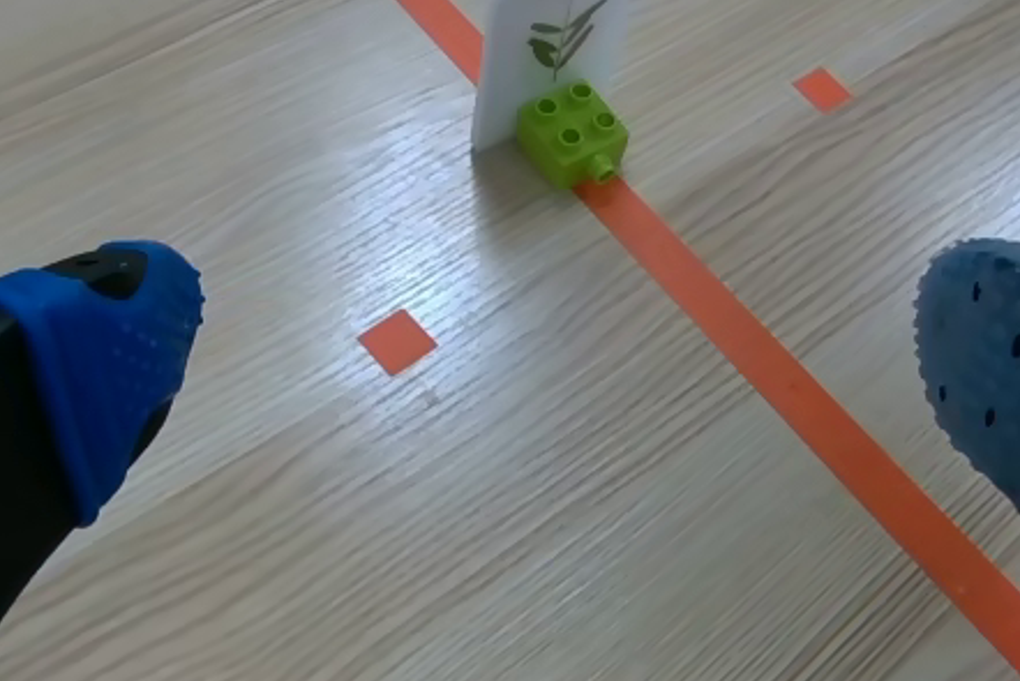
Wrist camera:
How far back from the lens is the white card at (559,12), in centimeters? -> 31 cm.
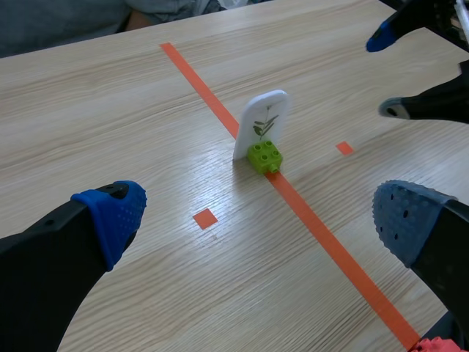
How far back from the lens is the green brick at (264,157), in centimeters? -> 34 cm.
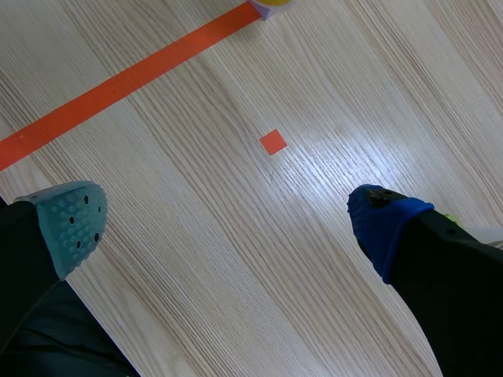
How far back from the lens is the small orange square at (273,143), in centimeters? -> 29 cm.
